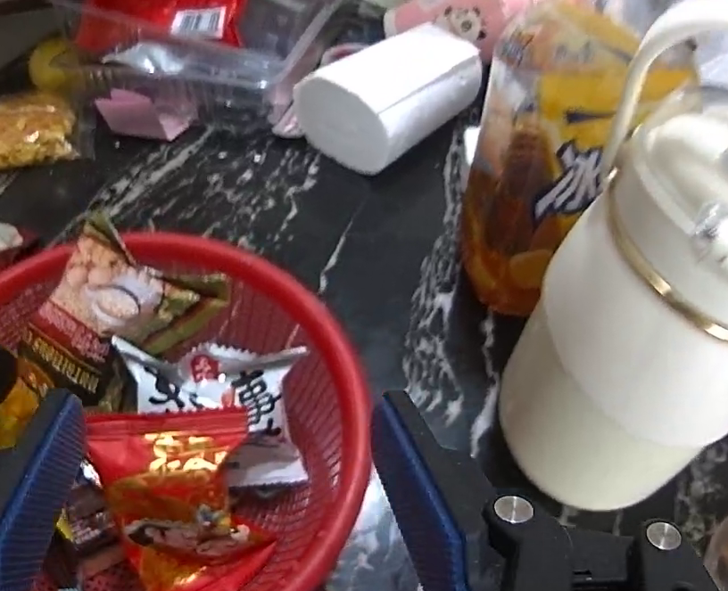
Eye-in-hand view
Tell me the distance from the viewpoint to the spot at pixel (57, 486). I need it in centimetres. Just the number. 8.8
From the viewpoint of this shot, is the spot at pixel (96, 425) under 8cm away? No.
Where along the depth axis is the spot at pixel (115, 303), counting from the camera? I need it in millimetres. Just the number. 172
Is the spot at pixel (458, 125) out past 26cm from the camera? Yes.
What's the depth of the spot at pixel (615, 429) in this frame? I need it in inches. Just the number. 6.6
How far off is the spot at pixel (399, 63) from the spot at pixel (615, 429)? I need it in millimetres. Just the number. 273
